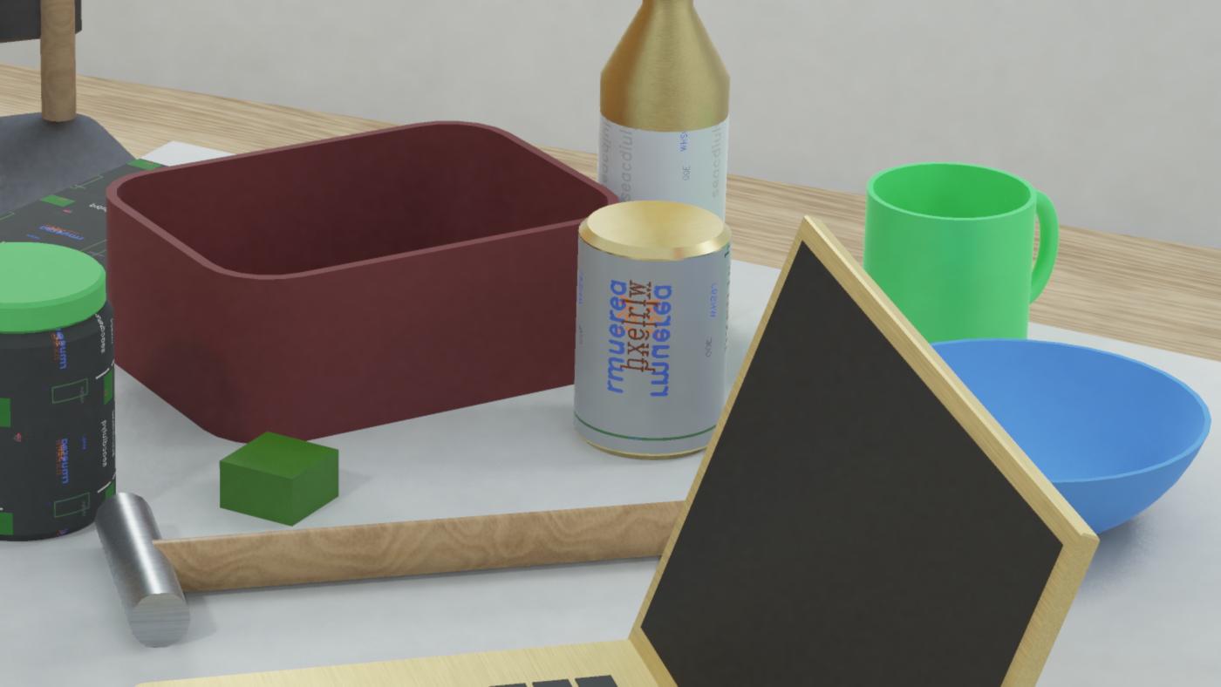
Camera distance of the hammer located at (352,552)? Reply in plain English. Answer: It's about 2.05 meters away.
Camera distance of the bin located at (357,313)? Reply in plain English. Answer: It's about 2.21 meters away.
Camera distance of the block located at (279,479)? Reply in plain English. Answer: It's about 2.12 meters away.
Camera distance of the can located at (651,329)? Reply in plain English. Answer: It's about 2.18 meters away.
Camera distance of the point at (501,615)? Reply in plain English. Answer: It's about 2.04 meters away.
